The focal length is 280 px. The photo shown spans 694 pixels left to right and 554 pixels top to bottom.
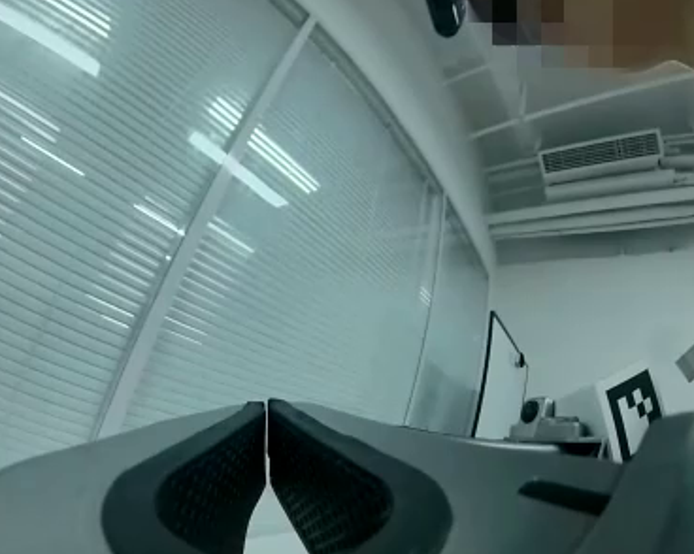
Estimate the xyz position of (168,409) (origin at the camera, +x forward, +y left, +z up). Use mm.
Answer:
(452, 327, -271)

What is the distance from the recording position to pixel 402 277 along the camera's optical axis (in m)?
1.177

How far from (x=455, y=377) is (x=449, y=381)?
10.4 cm

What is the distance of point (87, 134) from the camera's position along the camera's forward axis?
32.4 centimetres

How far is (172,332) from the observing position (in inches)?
18.32

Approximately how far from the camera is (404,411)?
1187 mm

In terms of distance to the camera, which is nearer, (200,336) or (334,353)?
(200,336)

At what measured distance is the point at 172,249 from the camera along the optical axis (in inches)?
18.14

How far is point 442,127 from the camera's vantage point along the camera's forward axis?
167.1 centimetres

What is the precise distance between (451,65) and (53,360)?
2.702 metres

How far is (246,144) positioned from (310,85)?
41.9 centimetres

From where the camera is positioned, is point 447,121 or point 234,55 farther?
point 447,121

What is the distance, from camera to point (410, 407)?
1215 mm

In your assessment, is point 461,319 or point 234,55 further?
point 461,319

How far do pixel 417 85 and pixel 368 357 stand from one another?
4.722 ft

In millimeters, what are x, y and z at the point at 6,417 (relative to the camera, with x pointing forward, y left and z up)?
(213, 502, -246)

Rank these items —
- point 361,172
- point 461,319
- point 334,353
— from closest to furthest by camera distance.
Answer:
point 334,353
point 361,172
point 461,319

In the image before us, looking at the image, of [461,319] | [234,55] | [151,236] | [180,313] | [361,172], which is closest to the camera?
[151,236]

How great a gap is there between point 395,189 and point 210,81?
830 millimetres

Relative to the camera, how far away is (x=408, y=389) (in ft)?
3.956

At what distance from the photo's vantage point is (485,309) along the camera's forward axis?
227.1 cm

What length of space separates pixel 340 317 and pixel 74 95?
2.803ft

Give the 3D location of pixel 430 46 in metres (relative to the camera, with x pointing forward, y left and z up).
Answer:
(1.806, -0.729, 1.646)
